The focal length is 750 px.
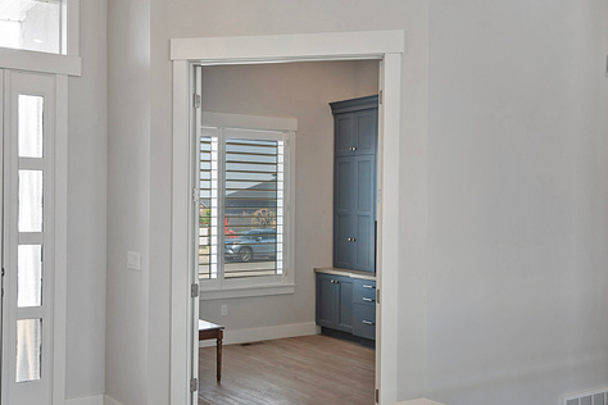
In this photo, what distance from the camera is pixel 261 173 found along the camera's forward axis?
7.54 metres

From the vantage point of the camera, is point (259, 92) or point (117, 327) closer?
point (117, 327)

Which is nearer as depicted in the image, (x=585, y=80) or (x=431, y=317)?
(x=431, y=317)

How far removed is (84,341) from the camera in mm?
4811

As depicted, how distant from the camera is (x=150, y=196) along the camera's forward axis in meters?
4.36

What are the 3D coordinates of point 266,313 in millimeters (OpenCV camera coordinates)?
(-398, 1145, 7629)

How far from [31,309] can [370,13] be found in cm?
273

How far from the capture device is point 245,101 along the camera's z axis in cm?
743

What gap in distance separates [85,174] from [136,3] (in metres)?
1.15

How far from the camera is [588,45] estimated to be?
4.99 meters

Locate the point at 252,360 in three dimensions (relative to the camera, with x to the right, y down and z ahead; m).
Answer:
(-0.48, 1.43, 6.67)

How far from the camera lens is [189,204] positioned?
4369mm

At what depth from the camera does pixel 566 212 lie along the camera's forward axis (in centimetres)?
487

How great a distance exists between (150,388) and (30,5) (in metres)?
2.54

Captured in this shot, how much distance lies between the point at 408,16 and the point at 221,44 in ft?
3.47

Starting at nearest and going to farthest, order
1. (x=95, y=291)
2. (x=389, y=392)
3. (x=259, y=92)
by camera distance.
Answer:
(x=389, y=392)
(x=95, y=291)
(x=259, y=92)

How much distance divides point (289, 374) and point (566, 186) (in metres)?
2.69

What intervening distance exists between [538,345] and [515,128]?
1357 mm

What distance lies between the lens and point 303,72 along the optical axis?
785 cm

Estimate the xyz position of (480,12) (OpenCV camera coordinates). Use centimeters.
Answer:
(100, -109, 438)

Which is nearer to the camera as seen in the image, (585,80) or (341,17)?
(341,17)

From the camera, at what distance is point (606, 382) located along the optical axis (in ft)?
16.9

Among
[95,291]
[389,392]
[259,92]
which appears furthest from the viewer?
[259,92]
